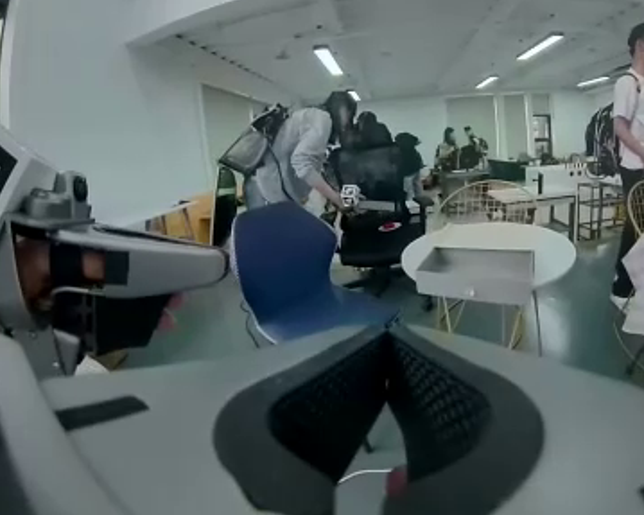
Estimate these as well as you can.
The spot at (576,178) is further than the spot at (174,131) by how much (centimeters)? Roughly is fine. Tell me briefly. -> That's about 45 cm.
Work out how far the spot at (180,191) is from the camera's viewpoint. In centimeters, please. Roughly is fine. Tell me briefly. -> Approximately 316 cm.
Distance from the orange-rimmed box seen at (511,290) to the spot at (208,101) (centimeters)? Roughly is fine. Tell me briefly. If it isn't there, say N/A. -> N/A
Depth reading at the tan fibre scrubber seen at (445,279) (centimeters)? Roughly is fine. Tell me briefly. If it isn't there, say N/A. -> N/A
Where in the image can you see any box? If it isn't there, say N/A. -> (485,266)
